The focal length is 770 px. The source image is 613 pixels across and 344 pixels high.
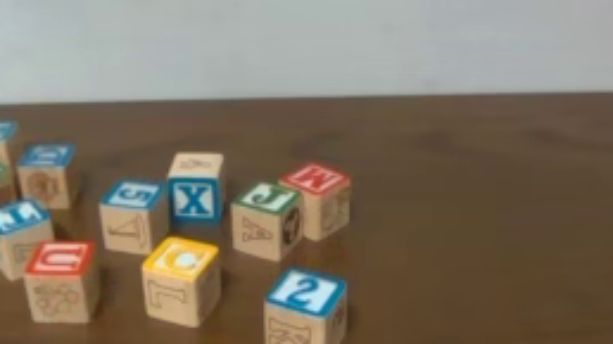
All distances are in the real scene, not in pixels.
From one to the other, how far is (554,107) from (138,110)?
311 mm

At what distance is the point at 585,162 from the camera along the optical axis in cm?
52.8

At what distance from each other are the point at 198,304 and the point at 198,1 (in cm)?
29.6

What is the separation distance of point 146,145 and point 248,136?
7.4cm

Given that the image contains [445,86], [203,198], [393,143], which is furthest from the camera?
[445,86]

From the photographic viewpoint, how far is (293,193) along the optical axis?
0.430 meters

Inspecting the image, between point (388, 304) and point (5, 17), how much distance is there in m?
0.387

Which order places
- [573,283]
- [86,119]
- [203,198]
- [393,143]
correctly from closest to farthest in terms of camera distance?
[573,283] → [203,198] → [393,143] → [86,119]

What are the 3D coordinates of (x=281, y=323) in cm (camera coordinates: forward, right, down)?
(34.5, -1.2, 6.8)

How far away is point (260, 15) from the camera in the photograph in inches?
23.42

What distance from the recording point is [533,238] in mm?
450

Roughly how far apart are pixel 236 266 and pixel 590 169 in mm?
246

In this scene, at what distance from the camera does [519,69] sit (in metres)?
0.624

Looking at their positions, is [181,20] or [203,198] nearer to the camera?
[203,198]

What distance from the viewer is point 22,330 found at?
1.192 feet

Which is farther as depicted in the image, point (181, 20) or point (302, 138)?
point (181, 20)

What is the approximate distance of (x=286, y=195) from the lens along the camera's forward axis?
0.426m

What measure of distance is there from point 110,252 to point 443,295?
0.592 ft

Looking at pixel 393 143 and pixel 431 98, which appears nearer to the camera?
pixel 393 143

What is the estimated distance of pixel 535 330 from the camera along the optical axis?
37.8 cm

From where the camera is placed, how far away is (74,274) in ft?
1.173

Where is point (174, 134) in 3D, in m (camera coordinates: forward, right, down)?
(0.561, -0.098, -0.028)

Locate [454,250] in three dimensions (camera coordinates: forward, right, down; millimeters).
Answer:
(435, 79, 43)
